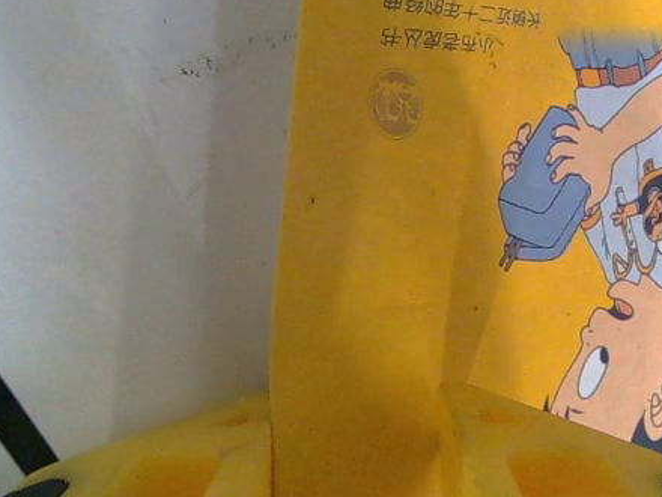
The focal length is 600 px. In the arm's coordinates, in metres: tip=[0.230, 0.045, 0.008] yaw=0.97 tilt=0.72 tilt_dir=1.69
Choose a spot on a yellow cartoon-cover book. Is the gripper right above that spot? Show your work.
Yellow cartoon-cover book: at (506, 136)
Where the gripper would land: (361, 416)
Offset right in the image ~ 0.018 m
Offset up in the image ~ 0.044 m
Image right, in the arm's axes = (cos(yaw), sin(yaw)) = (cos(0.97), sin(0.97)) = (0.565, 0.825)
Image up, in the arm's axes = (-sin(yaw), cos(yaw)) = (-0.825, 0.565)
Move = offset right * image right + offset up * image up = 0.018 * (0.565, 0.825) + 0.044 * (-0.825, 0.565) = (-0.026, 0.040) m
New position = tip + move = (0.230, 0.045) + (-0.026, 0.040) = (0.204, 0.085) m
Length of the move = sqrt((-0.026)**2 + 0.040**2) = 0.048 m
Lined up (within 0.02 m)? 0.048 >= 0.02, so no
